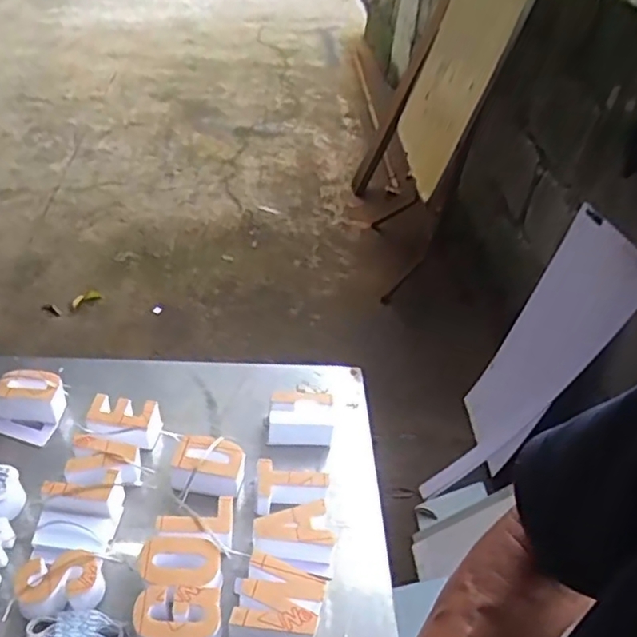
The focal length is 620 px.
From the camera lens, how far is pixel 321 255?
99.43 inches

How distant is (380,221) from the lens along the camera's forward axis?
280.0cm

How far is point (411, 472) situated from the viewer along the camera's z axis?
1733 mm

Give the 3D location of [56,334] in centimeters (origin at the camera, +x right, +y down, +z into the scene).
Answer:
(-91.4, 5.5, 207.7)

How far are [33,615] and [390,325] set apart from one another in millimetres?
1747

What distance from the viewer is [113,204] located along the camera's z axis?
8.628 feet

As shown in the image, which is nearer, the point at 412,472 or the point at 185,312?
the point at 412,472

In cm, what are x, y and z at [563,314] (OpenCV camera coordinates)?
(58.6, 0.4, 163.7)

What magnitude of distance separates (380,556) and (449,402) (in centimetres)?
130.7

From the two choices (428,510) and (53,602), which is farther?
(428,510)

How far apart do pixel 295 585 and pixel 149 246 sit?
202.6 cm

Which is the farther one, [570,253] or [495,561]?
[570,253]

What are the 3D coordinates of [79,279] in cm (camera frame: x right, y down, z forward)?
(-87.6, -14.1, 222.0)

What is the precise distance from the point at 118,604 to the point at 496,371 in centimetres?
143.3

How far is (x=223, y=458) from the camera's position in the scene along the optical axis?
2.341 ft

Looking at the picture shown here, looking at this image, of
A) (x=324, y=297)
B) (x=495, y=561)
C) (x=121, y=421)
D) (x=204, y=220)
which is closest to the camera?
(x=495, y=561)

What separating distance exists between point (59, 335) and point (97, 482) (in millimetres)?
1544

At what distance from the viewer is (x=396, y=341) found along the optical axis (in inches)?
82.98

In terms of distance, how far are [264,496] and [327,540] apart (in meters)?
0.09

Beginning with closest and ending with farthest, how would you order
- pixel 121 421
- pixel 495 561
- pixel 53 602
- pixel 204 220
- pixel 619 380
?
pixel 495 561
pixel 53 602
pixel 121 421
pixel 619 380
pixel 204 220

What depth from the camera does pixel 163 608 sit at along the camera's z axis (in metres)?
0.57

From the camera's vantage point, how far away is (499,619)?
37.8 cm

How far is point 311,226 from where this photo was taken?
2674 millimetres
